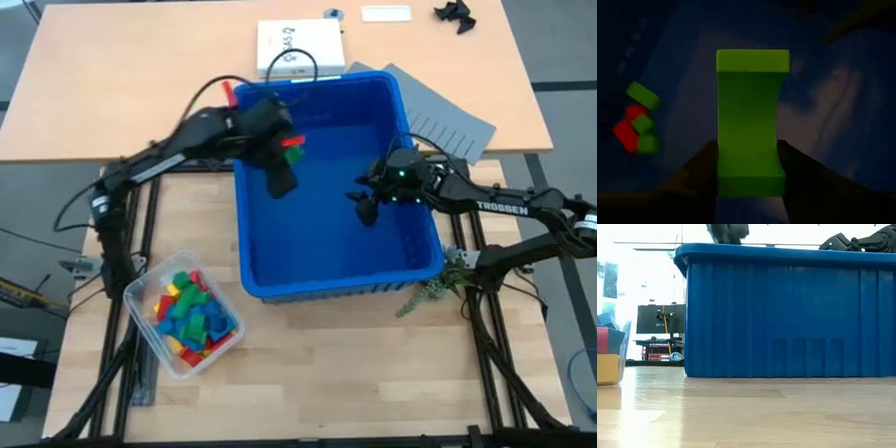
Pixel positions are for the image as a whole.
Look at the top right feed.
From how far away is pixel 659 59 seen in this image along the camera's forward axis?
0.407m

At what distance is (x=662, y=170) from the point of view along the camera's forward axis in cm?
35.0

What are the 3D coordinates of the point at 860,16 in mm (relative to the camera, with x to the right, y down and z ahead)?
(118, -100, 220)

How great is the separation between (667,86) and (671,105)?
0.041 meters

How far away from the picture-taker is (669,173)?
352 mm

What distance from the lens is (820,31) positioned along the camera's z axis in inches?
16.19

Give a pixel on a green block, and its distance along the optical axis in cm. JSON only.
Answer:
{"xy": [753, 121], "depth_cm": 9.7}

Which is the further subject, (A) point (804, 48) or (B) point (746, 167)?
(A) point (804, 48)

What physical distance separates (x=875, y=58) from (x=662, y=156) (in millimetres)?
438

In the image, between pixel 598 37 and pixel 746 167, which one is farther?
pixel 598 37

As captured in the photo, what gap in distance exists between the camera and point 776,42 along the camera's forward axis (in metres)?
0.411

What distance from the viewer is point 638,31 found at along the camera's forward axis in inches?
14.03

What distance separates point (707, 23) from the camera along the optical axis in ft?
1.393

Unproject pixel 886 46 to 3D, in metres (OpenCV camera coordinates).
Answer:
(0.261, -0.121, 0.397)

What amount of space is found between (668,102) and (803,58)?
10.92 inches

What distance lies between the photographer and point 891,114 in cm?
37.2

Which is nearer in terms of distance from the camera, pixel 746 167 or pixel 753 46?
pixel 746 167

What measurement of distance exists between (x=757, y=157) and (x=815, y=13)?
41.5cm
